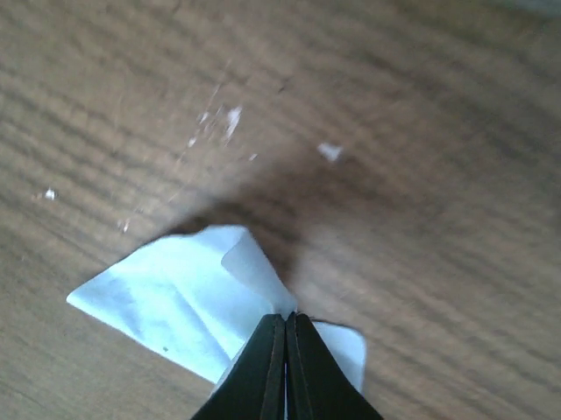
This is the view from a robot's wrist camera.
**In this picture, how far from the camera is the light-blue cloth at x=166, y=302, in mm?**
About 148 mm.

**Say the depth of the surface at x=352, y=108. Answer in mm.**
About 117 mm.

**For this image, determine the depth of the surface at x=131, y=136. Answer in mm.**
About 130 mm.

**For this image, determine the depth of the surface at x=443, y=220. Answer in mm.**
About 123 mm.

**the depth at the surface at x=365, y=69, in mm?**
About 113 mm.

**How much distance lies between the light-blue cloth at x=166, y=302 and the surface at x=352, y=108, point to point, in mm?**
About 110 mm.

